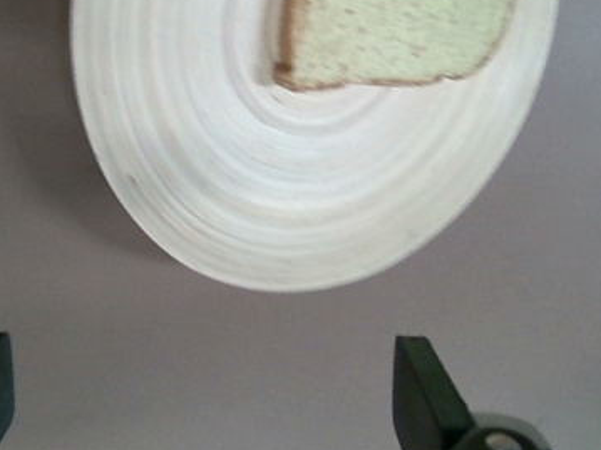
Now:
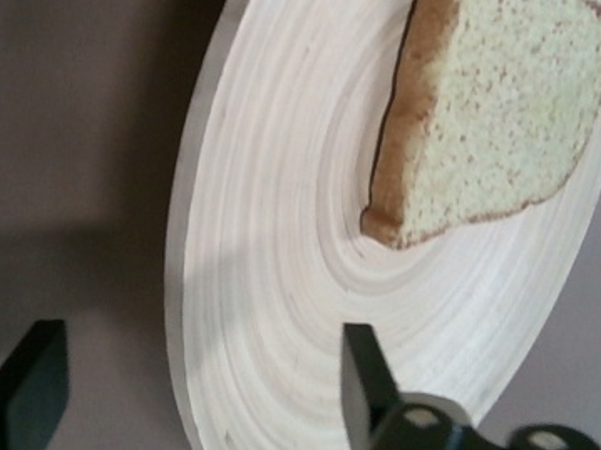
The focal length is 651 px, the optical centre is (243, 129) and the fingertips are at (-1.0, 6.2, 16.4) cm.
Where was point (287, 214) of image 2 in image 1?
[190, 52]
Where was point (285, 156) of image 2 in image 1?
[180, 9]
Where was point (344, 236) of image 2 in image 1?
[257, 82]
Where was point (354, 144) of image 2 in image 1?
[258, 13]
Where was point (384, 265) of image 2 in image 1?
[302, 112]
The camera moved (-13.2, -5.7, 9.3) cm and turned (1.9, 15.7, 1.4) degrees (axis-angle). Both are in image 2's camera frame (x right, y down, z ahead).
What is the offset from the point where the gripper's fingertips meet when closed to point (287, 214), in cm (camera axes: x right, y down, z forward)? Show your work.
In image 1: (190, 52)
Lens distortion: small
With the camera's turn undone = (190, 52) rotated by (-1.9, -15.7, -1.4) degrees = (0, 73)
Parallax in x = 0 - 287 = -287 px
Pixels from centre = 0 - 243 = -243 px
Depth = (focal length * move right - pixels from centre * move ahead) / parallax = (651 * (-13.2) - (-243) * 9.3) / (-287) = (-8593.2 - (-2259.9)) / (-287) = -6333.3 / (-287) = 22.1 cm
Right of the camera = (x - centre x) * depth / focal length = (287 - 243) * 22.1 / 651 = 1.5 cm
Down from the camera = (y - centre y) * depth / focal length = (214 - 129) * 22.1 / 651 = 2.9 cm
From the fingertips = (right, down, depth) - fingertips = (1.5, 2.9, 22.1) - (-1.0, 6.2, 16.4) = (2.5, -3.3, 5.7) cm
Is that point where the fingertips would close? no
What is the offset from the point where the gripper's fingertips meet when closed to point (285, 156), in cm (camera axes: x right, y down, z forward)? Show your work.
In image 1: (180, 9)
Lens distortion: small
With the camera's turn undone = (180, 9) rotated by (-1.9, -15.7, -1.4) degrees = (-12, 28)
Parallax in x = -12 - 285 = -297 px
Pixels from centre = -12 - 243 = -255 px
Depth = (focal length * move right - pixels from centre * move ahead) / parallax = (651 * (-13.2) - (-255) * 9.3) / (-297) = (-8593.2 - (-2371.5)) / (-297) = -6221.7 / (-297) = 20.9 cm
Right of the camera = (x - centre x) * depth / focal length = (285 - 243) * 20.9 / 651 = 1.3 cm
Down from the camera = (y - centre y) * depth / focal length = (156 - 129) * 20.9 / 651 = 0.9 cm
From the fingertips = (right, down, depth) - fingertips = (1.3, 0.9, 20.9) - (-1.0, 6.2, 16.4) = (2.3, -5.3, 4.5) cm
Is that point where the fingertips would close? no
